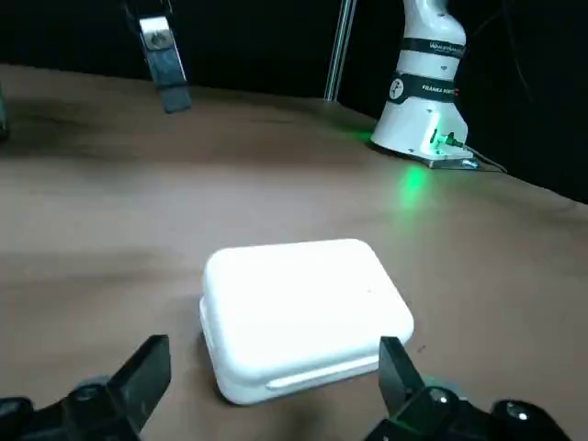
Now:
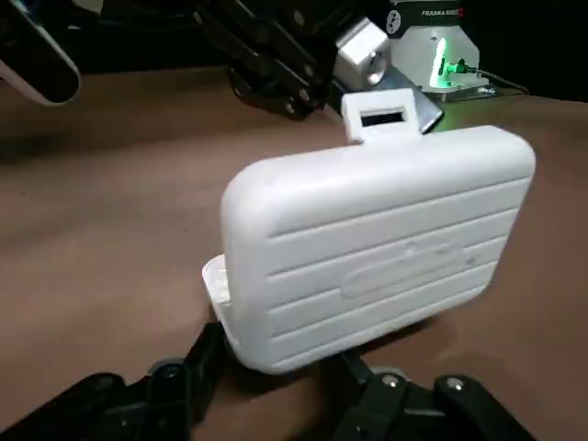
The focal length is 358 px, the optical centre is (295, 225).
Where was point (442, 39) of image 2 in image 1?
[436, 113]
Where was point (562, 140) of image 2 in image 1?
[526, 224]
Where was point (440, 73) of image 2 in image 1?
[431, 142]
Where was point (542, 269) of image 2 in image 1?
[489, 344]
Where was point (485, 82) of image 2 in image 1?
[470, 155]
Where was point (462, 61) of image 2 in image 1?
[452, 134]
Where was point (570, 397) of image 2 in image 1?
out of view
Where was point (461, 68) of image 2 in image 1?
[450, 140]
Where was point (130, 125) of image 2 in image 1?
[139, 139]
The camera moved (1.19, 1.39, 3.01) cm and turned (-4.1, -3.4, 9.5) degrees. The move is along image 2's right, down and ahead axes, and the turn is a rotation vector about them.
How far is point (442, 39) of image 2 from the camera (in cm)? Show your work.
Same point in image 1: (436, 113)
Lens distortion: small
Corrected for the turn = (436, 113) rotated by (4.1, 3.4, -9.5) degrees = (442, 56)
Parallax in y = 56 − 39 = 17 px
Pixels from centre = 56 − 225 = -169 px
Depth = (focal length × move down − pixels from centre × move ahead) ÷ parallax = (358 × 1.39 − (-169) × 3.01) ÷ 17 = (497.62 − (-508.69)) ÷ 17 = 1006.31 ÷ 17 = 59.2 cm
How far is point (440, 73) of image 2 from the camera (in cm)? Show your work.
Same point in image 1: (431, 142)
Lens distortion: small
Corrected for the turn = (431, 142) rotated by (4.1, 3.4, -9.5) degrees = (440, 88)
Parallax in y = 88 − 73 = 15 px
Pixels from centre = 88 − 225 = -137 px
Depth = (focal length × move down − pixels from centre × move ahead) ÷ parallax = (358 × 1.39 − (-137) × 3.01) ÷ 15 = (497.62 − (-412.37)) ÷ 15 = 909.99 ÷ 15 = 60.7 cm
